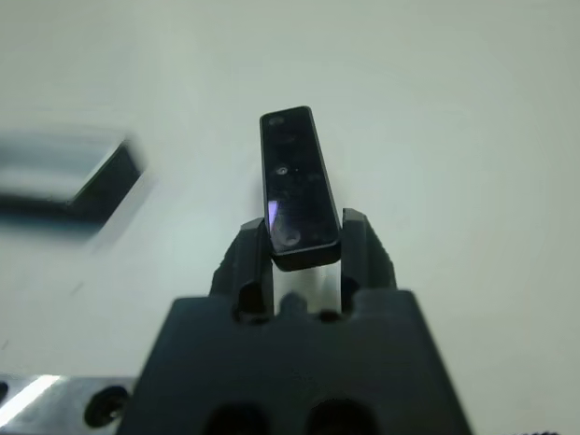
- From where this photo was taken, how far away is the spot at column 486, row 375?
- about 11 centimetres
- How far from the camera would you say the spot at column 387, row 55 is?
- about 31 centimetres
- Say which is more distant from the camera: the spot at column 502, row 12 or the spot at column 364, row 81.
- the spot at column 502, row 12
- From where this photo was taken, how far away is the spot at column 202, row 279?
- about 14 centimetres
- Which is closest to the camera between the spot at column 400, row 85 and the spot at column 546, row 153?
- the spot at column 546, row 153
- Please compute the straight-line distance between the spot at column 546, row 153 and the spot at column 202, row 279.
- about 25 centimetres
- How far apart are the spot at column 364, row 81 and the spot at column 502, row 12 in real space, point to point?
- about 33 centimetres
